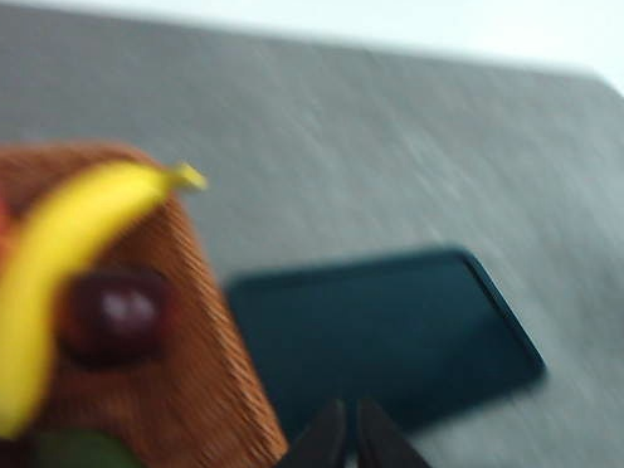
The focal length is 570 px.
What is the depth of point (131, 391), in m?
0.36
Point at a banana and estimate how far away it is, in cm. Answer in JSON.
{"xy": [72, 224], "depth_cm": 35.4}
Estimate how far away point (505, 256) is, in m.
0.62
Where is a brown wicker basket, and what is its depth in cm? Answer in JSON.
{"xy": [193, 410], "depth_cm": 35.4}
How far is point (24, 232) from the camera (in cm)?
35.5
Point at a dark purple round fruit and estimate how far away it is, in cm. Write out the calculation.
Location: (113, 318)
Endpoints: (115, 268), (115, 362)
Size in the image = 362 - 268 = 94 px
Real size ~ 5.5 cm
Distance = focal length * real size / size in the image = 570 * 5.5 / 94 = 33.4 cm
